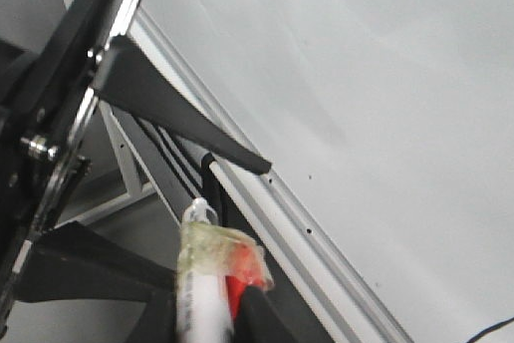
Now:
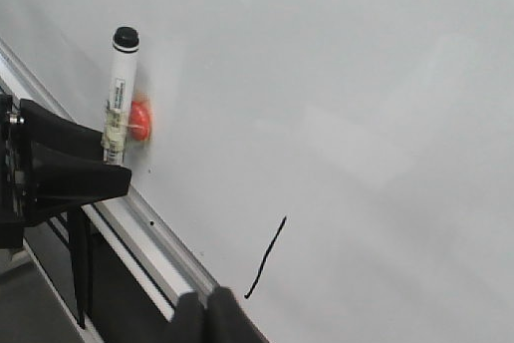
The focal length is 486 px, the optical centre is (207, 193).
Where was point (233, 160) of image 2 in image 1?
[448, 207]
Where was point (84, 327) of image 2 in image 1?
hidden
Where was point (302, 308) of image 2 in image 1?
out of view
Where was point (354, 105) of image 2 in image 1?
out of view
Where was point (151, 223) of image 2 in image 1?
[308, 231]
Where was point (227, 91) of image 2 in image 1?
[453, 121]
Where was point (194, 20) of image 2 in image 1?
[406, 15]
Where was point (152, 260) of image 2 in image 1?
[306, 264]
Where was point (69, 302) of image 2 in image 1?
hidden
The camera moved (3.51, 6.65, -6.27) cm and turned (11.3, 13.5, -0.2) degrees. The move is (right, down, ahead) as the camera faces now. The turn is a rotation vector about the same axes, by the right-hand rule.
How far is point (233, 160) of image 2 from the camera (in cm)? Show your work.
Match in image 1: (448, 207)
Lens distortion: small
With the camera's turn undone = (448, 207) rotated by (-11.3, -13.5, 0.2) degrees = (322, 301)
Disparity in y = 301 - 160 = 141 px
Pixels from centre = 301 - 193 = 108 px
Depth = (focal length × move down - pixels from centre × move ahead) / disparity = (486 × 6.65 - 108 × (-6.27)) / 141 = (3231.9 - (-677.16)) / 141 = 3909.06 / 141 = 27.7 cm
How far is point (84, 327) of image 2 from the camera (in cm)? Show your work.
Match in image 1: hidden, so can't triangulate
Estimated depth ≈ 74.6 cm
